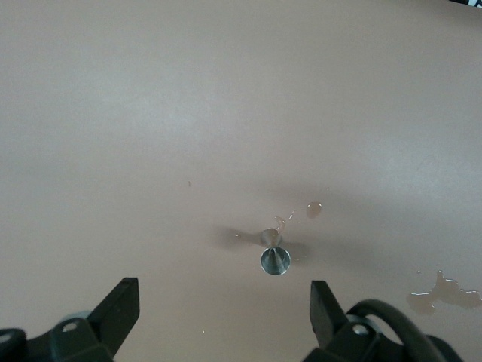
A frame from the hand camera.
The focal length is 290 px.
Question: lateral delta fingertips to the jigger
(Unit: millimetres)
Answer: The TCP must translate sideways to align with the jigger, by 62 mm right.

